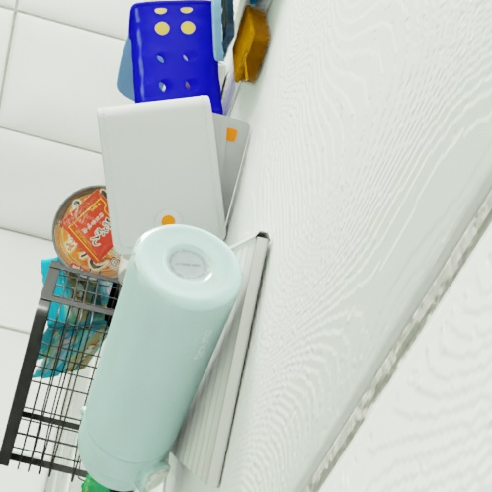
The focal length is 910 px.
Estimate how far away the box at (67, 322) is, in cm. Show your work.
Edge pixels: (57, 258), (48, 378)
Real size ≈ 16.8 cm
Apparent size = sqrt((57 - 48)^2 + (378 - 258)^2) = 120 px
Distance from the camera = focal length * real size / apparent size = 910 * 16.8 / 120 = 127.4 cm
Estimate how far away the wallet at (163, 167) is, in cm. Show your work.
Edge pixels: (126, 104), (126, 257)
Real size ≈ 11.7 cm
Apparent size = 257 - 104 = 153 px
Distance from the camera = focal length * real size / apparent size = 910 * 11.7 / 153 = 69.6 cm
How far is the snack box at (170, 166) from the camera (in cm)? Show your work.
Edge pixels: (127, 106), (127, 258)
Real size ≈ 16.1 cm
Apparent size = 258 - 106 = 152 px
Distance from the camera = focal length * real size / apparent size = 910 * 16.1 / 152 = 96.4 cm
